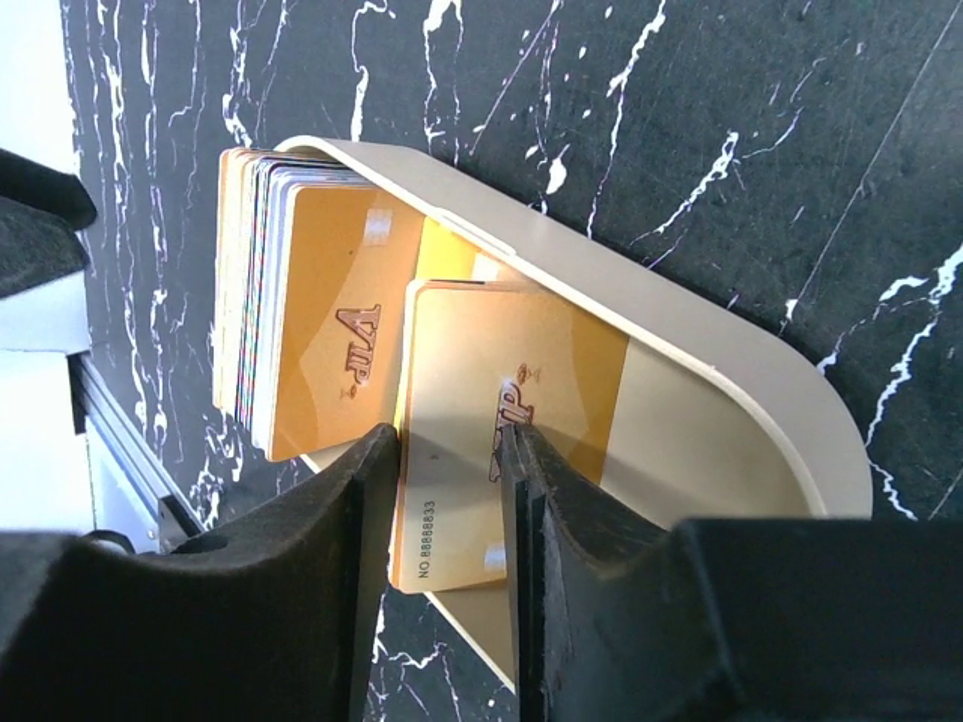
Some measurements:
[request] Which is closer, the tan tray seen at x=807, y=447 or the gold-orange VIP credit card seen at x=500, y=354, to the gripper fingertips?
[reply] gold-orange VIP credit card
